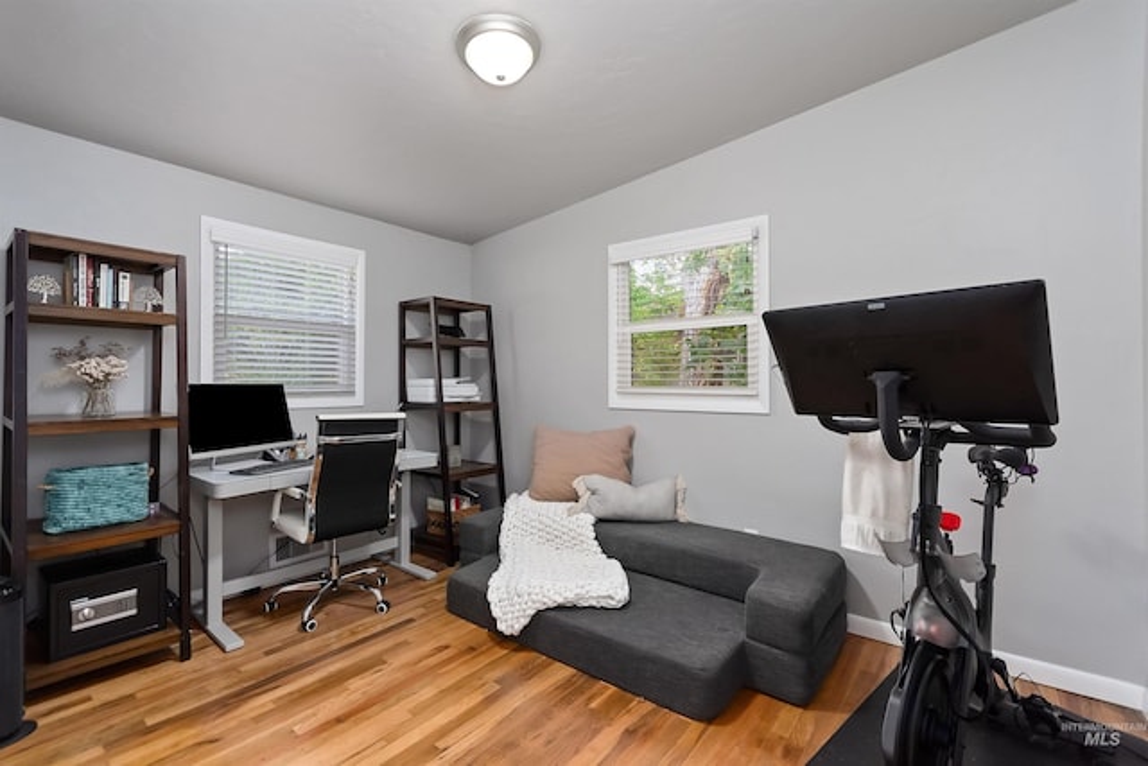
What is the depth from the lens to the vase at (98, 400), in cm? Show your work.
Edge pixels: (98, 383), (98, 417)
True size across the view ≈ 15.7 cm
Apparent size = 417 - 383 = 34 px
Focal length ≈ 510 px
Distance from the camera = focal length × true size / apparent size = 510 × 15.7 / 34 = 235.5 cm
